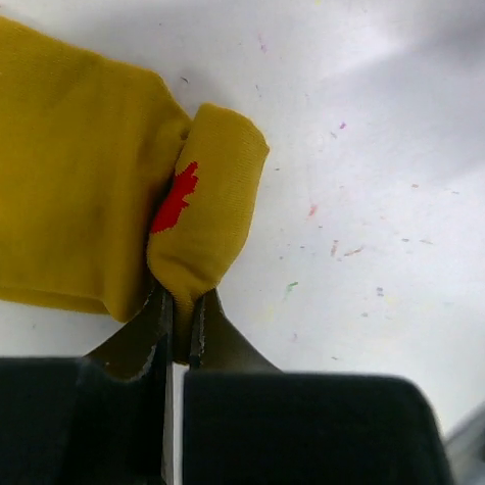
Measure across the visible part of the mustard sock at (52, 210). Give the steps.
True size: about 8.8 cm
Endpoints: (37, 305), (79, 48)
Apparent size = sqrt((79 - 37)^2 + (305 - 48)^2) = 260 px
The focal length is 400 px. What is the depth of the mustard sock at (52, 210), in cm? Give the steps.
Distance = focal length * true size / apparent size = 400 * 8.8 / 260 = 13.5 cm
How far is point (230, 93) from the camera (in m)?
0.158
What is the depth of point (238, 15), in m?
0.151
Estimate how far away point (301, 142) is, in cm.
17.9
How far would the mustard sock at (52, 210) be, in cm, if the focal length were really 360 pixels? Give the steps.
Distance = focal length * true size / apparent size = 360 * 8.8 / 260 = 12.2 cm
